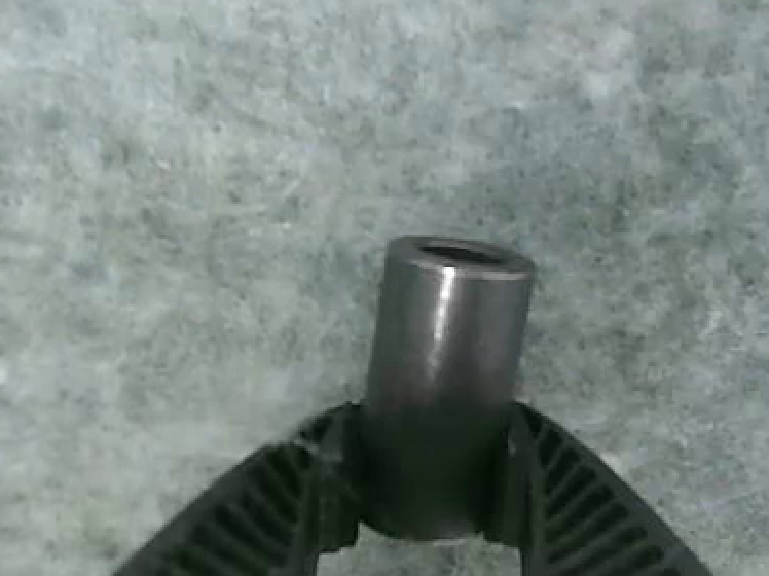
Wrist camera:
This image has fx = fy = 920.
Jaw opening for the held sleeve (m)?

0.020 meters.

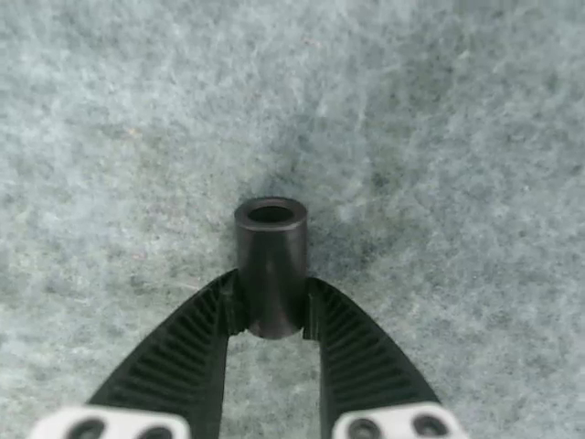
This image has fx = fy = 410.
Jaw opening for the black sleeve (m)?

0.018 meters.

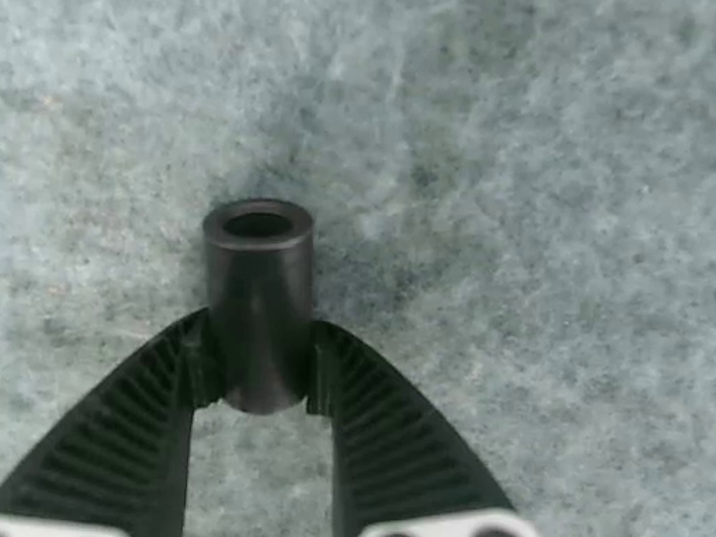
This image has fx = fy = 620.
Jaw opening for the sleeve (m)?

0.018 meters.

